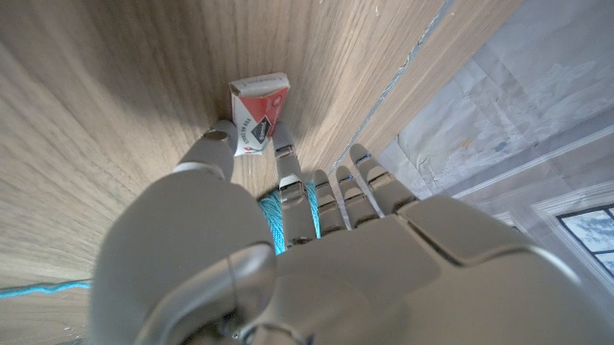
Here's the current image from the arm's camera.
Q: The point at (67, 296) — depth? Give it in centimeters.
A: 19.7
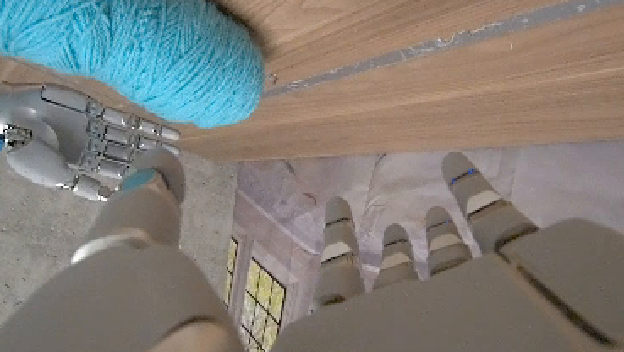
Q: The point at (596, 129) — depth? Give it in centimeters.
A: 43.5
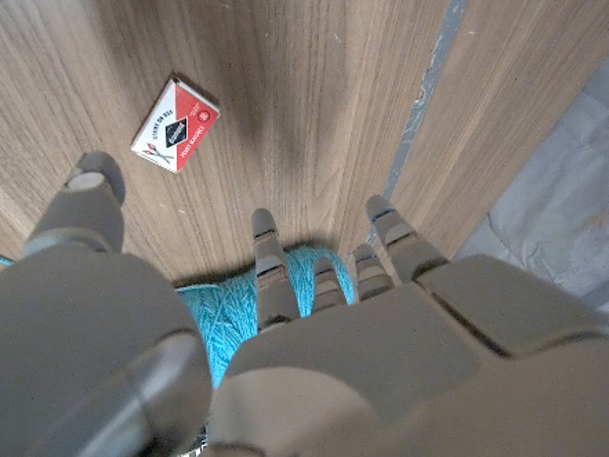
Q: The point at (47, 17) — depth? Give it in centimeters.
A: 14.5
